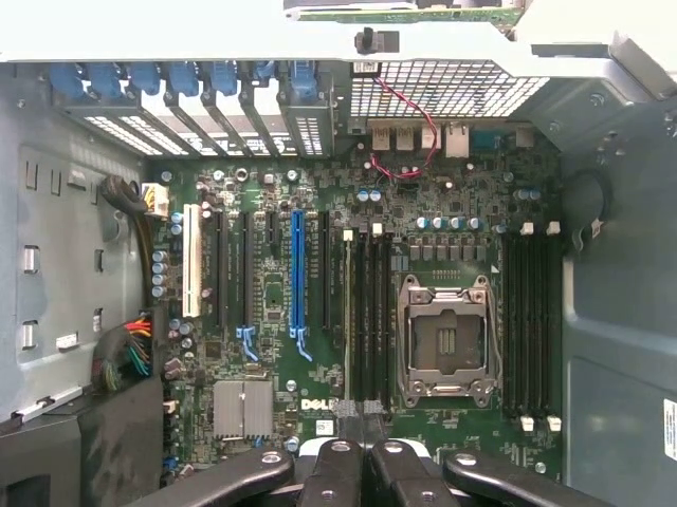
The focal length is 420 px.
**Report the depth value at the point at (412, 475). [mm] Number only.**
94

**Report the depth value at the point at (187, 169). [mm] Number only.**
333

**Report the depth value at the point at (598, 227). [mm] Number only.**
285

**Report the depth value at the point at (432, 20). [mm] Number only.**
279

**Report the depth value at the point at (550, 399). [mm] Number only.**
326

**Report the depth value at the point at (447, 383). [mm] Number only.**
323

